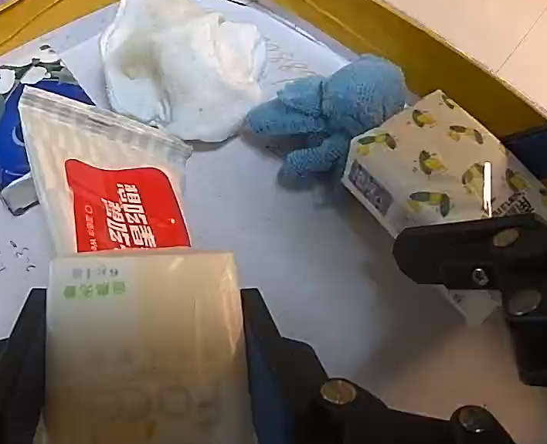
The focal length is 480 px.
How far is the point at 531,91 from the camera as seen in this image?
145.6 centimetres

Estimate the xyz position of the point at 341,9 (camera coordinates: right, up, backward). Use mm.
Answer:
(39, 105, -223)

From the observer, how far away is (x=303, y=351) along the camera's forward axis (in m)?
0.098

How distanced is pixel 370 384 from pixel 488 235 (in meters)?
0.067

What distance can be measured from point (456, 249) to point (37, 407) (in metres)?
0.112

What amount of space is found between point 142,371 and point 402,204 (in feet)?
0.312

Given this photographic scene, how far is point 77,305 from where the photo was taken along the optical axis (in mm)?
101

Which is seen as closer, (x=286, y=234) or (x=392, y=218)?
(x=392, y=218)

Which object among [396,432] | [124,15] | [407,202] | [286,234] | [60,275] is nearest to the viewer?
[396,432]

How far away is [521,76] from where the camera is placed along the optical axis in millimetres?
1493

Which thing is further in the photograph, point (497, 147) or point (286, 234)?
point (286, 234)

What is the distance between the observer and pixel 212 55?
7.44 inches

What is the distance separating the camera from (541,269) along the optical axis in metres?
0.095

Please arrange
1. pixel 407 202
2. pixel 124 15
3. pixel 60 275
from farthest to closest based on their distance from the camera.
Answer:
pixel 124 15, pixel 407 202, pixel 60 275

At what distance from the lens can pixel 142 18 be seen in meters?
0.201

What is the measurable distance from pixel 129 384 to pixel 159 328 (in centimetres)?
1.5

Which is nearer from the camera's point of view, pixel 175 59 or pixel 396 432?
pixel 396 432

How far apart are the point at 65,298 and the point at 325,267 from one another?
102mm

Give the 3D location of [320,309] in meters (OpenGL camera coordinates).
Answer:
(0.018, -0.031, -0.170)

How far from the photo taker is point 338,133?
180 millimetres

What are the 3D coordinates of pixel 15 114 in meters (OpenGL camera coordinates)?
(-0.106, 0.044, -0.172)

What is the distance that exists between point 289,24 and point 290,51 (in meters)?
0.024

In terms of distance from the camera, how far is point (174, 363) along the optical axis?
0.328ft
